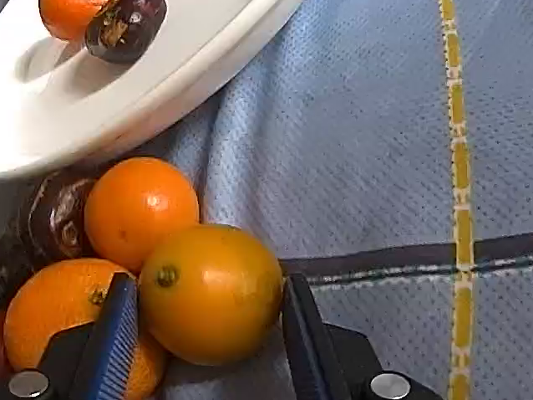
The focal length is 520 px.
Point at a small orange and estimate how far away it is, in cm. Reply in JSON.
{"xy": [140, 202], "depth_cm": 14.8}
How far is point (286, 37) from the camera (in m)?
0.195
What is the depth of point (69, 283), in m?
0.132
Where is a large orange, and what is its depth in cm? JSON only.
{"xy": [66, 296], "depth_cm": 12.9}
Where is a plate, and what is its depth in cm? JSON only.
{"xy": [38, 104], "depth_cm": 27.3}
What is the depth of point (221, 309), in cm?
11.1
